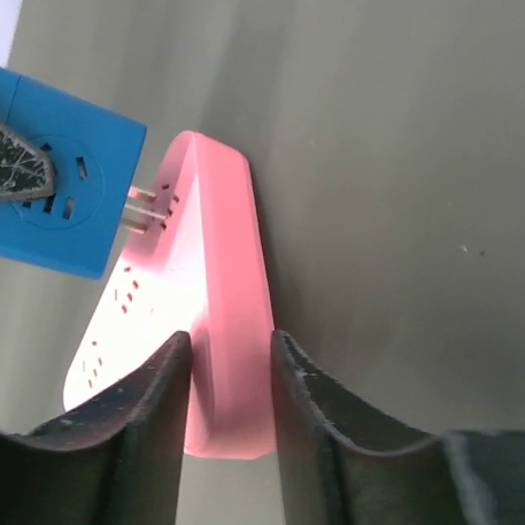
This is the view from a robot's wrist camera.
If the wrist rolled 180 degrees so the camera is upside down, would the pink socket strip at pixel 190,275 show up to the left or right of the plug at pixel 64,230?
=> left
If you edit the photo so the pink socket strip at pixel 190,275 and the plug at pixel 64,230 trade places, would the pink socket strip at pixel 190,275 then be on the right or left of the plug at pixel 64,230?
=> left
